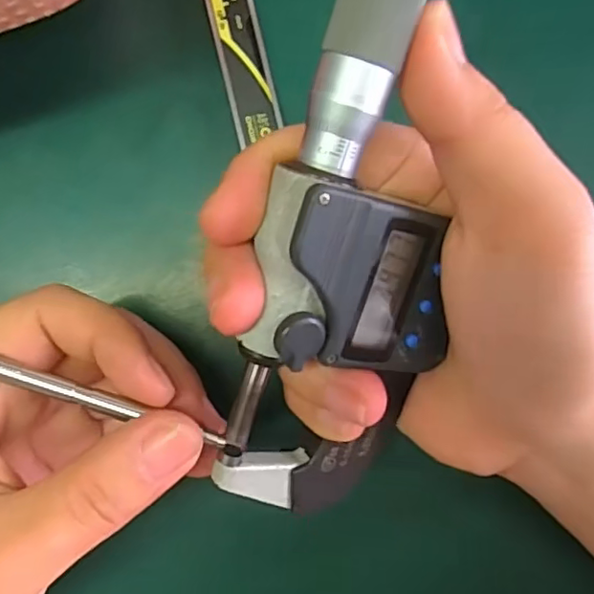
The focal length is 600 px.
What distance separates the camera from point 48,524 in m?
0.135

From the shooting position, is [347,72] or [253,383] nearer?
[347,72]

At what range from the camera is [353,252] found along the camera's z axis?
133 mm

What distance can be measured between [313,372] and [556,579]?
0.459 feet

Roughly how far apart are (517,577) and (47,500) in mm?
168

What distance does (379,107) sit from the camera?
0.428ft

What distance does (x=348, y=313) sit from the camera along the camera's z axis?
13.9cm

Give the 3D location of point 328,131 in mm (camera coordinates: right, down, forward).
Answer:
(7, -37, 131)

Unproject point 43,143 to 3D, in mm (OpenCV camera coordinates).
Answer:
(-93, -56, 215)

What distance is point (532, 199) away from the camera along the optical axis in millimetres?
127

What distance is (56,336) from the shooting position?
0.508 feet

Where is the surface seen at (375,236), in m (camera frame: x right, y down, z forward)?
(0.017, -0.014, 0.134)

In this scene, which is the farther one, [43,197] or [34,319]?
[43,197]

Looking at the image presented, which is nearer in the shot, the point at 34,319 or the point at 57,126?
the point at 34,319

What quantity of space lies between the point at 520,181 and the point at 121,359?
0.340 feet

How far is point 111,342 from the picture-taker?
153 millimetres

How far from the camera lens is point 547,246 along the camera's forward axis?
0.417 feet

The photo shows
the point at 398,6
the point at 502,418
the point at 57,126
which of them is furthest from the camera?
the point at 57,126

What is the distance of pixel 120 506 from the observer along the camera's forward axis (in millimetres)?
141

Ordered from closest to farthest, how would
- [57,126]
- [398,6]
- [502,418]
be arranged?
1. [398,6]
2. [502,418]
3. [57,126]

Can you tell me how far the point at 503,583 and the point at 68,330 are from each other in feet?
0.577
